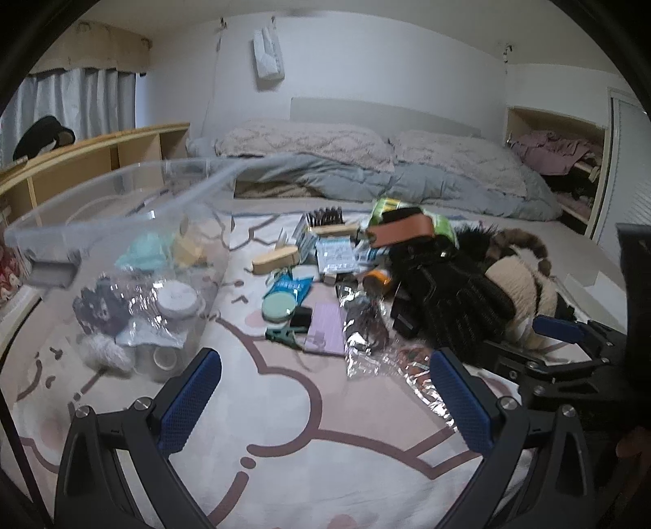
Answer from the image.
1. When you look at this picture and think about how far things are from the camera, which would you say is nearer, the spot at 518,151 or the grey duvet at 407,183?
the grey duvet at 407,183
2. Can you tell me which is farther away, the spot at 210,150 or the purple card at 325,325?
the spot at 210,150
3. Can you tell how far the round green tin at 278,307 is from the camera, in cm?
34.3 cm
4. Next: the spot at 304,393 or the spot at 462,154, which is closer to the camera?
the spot at 304,393
